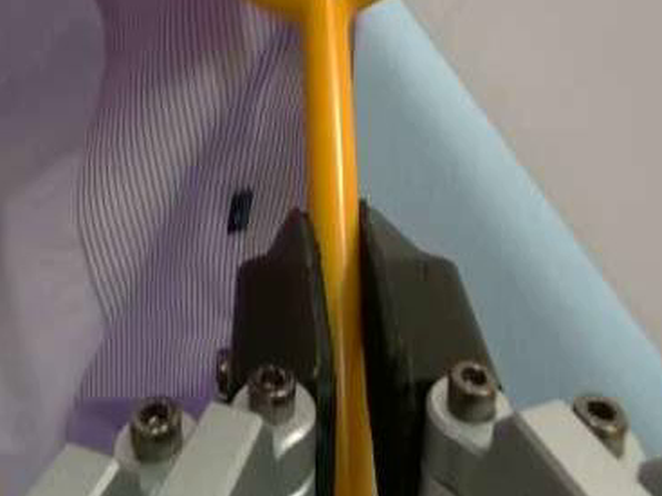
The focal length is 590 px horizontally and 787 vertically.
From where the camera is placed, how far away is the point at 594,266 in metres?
0.59

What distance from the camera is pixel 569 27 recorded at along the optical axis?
63.6 cm

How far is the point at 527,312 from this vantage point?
0.53 m

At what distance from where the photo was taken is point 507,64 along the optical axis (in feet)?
2.16

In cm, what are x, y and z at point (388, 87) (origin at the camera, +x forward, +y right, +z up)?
(58.4, 5.5, 11.8)

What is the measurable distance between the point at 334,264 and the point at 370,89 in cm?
48.3

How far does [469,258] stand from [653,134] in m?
0.22

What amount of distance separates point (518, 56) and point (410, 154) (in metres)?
0.17

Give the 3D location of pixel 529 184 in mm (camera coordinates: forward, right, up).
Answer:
(605, 196, 47)

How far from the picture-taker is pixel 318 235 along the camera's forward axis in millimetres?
124

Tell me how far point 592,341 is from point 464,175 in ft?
0.51

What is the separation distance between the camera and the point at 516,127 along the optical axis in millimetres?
658

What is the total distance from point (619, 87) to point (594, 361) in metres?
0.23

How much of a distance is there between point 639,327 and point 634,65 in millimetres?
196

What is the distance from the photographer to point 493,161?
1.947 ft

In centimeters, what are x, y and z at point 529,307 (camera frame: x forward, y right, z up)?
(53.3, 17.3, -3.9)

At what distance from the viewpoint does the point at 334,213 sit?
124mm

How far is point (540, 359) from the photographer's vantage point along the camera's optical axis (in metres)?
0.53
